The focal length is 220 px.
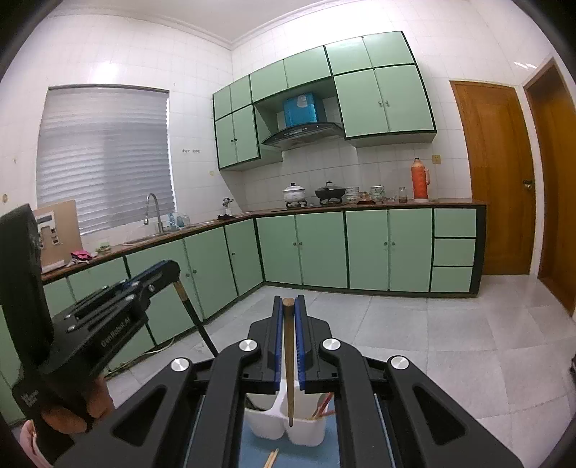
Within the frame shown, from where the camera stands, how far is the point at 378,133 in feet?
4.935

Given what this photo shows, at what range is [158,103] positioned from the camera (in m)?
1.647

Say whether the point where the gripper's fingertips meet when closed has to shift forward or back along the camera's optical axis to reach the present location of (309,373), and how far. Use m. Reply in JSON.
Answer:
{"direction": "back", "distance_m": 0.064}

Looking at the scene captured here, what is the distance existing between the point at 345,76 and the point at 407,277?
1793 millimetres

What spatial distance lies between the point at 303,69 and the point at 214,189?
1657 millimetres

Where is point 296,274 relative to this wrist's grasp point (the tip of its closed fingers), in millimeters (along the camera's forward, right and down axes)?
(2025, 82, 248)

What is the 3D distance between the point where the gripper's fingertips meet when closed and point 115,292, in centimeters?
14.4

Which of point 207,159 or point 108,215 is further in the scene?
point 207,159

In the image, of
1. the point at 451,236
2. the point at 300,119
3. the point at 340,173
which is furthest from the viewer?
the point at 340,173

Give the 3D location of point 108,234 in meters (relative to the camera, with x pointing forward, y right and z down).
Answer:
(1.381, -1.487, -0.090)

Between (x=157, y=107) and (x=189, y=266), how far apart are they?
1.694 m

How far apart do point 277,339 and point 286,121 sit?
235.6 centimetres

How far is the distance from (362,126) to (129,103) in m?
2.168

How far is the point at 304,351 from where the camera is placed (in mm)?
76

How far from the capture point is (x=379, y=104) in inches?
55.80

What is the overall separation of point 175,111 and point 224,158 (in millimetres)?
836

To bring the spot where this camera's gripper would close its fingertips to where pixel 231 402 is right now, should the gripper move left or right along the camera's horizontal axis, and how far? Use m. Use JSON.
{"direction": "left", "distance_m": 0.017}

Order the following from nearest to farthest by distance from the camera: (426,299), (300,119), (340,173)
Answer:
(426,299) → (300,119) → (340,173)

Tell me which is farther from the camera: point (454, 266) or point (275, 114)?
point (275, 114)

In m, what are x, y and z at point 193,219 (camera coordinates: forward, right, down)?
(2.177, -1.001, -0.274)

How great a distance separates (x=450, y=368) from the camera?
80.2 centimetres

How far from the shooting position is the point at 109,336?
0.065 meters

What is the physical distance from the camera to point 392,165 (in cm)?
190.0

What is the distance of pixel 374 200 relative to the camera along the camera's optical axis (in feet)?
5.617

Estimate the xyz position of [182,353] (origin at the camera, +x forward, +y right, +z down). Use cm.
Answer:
(127.9, -73.5, 75.3)

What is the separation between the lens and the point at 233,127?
2.197 meters

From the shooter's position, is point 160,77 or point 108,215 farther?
point 160,77
